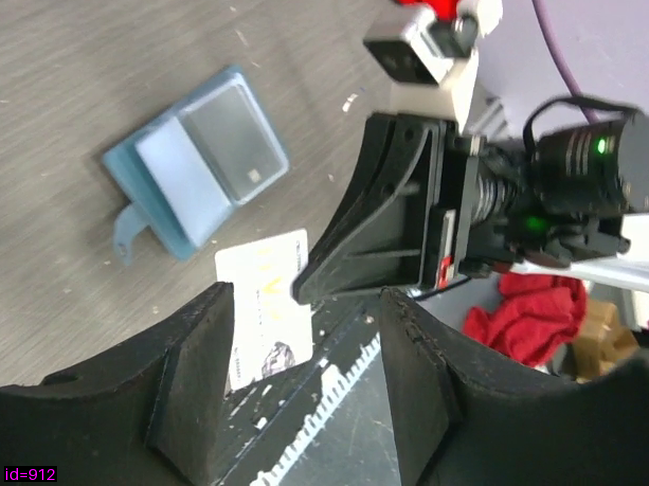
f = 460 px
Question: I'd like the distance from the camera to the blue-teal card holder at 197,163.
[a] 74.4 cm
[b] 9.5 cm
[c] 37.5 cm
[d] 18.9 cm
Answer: c

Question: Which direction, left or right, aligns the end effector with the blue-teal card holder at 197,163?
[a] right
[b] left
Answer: b

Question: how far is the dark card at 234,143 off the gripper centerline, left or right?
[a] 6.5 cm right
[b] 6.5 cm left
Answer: b

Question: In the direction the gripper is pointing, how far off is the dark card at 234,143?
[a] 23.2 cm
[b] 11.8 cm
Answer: a

